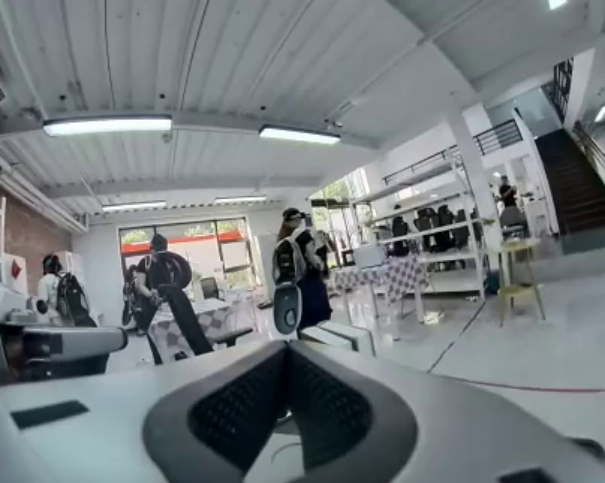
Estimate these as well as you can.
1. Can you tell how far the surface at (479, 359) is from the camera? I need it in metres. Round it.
~1.4 meters
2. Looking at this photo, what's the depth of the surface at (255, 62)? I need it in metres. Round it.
~1.7 meters
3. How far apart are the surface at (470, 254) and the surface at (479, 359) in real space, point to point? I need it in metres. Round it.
~1.6 meters
